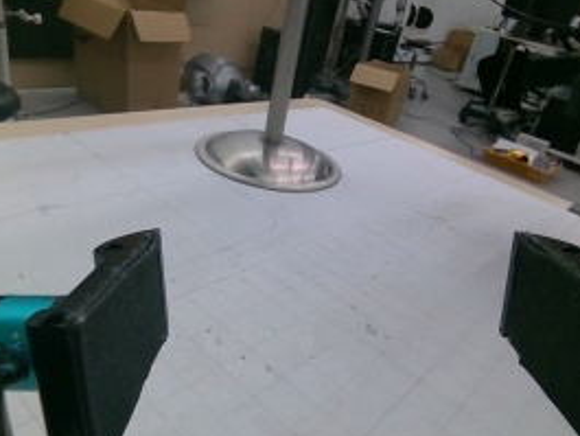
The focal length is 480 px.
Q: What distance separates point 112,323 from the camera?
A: It's 73 millimetres away.
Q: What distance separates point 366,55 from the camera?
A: It's 3773 millimetres away.
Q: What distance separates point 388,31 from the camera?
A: It's 4084 millimetres away.
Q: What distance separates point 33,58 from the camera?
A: It's 2431 millimetres away.
